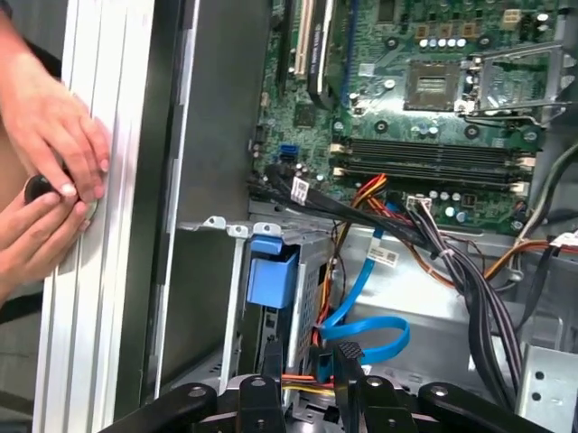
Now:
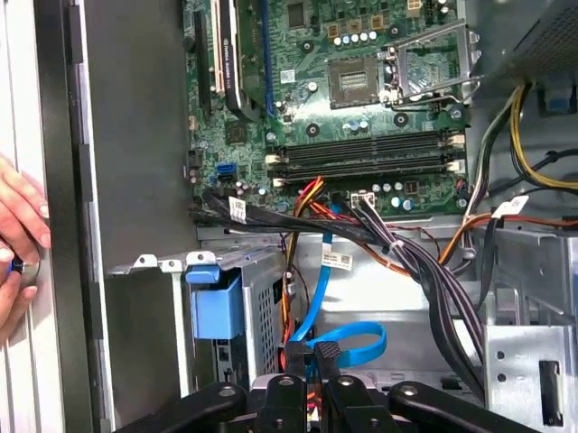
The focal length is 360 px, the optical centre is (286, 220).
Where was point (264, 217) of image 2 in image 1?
[322, 202]
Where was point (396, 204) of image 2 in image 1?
[449, 213]
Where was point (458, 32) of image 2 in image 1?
[552, 53]
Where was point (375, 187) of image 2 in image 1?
[432, 193]
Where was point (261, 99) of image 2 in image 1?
[338, 88]
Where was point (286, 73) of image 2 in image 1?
[365, 66]
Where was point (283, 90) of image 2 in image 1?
[359, 83]
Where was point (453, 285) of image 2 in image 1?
[497, 303]
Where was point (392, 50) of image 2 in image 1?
[478, 60]
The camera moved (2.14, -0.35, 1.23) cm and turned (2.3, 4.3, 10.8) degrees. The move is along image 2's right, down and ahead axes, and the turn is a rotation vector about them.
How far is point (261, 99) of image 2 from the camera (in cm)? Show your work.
Same point in image 1: (338, 88)
Lens distortion: small
With the camera's turn undone = (338, 88) rotated by (-2.3, -4.3, -10.8) degrees = (287, 100)
Disparity in x = 287 - 261 = 26 px
Pixels from centre = 287 - 286 = 1 px
Depth = (focal length × move right - pixels from centre × move ahead) / disparity = (360 × 2.14 - 1 × 1.23) / 26 = (770.4 - 1.23) / 26 = 769.17 / 26 = 29.6 cm
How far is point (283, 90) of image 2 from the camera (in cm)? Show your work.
Same point in image 1: (359, 83)
Lens distortion: small
With the camera's turn undone = (359, 83) rotated by (-2.3, -4.3, -10.8) degrees = (306, 92)
Disparity in x = 306 - 283 = 23 px
Pixels from centre = 306 - 286 = 20 px
Depth = (focal length × move right - pixels from centre × move ahead) / disparity = (360 × 2.14 - 20 × 1.23) / 23 = (770.4 - 24.6) / 23 = 745.8 / 23 = 32.4 cm
